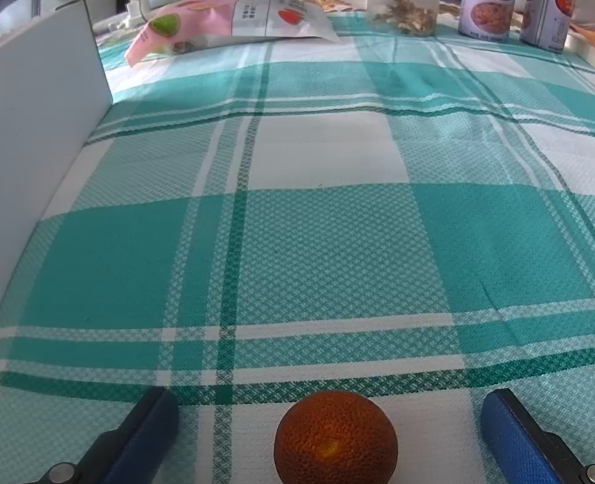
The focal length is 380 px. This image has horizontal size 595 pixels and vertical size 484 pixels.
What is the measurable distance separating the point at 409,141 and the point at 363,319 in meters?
0.118

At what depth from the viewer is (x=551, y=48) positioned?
0.368 meters

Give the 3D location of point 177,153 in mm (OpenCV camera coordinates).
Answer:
(-70, -53, 210)

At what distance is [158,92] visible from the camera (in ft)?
0.926

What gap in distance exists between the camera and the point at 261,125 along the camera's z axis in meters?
0.222

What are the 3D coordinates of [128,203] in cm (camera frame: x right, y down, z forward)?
(-8.7, -2.1, 18.2)

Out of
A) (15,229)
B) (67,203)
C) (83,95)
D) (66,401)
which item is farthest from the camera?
(83,95)

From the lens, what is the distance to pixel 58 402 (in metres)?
0.111

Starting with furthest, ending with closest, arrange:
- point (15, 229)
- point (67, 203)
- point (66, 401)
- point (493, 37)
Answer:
point (493, 37) > point (67, 203) > point (15, 229) > point (66, 401)

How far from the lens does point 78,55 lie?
22.1 cm

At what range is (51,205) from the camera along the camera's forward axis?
0.193 meters

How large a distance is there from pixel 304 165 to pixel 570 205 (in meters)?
0.142

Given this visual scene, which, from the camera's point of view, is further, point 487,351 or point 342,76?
point 342,76

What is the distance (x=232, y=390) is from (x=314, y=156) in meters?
0.126

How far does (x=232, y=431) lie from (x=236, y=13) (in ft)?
1.190

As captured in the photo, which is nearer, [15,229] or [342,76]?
[15,229]

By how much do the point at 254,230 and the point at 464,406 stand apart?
107mm

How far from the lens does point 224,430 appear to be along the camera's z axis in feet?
0.341

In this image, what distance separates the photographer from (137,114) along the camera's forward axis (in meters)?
0.257

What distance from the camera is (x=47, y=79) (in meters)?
0.186

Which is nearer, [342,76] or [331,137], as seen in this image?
[331,137]

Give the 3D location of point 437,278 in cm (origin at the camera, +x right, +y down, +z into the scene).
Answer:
(5.3, 1.3, 13.7)
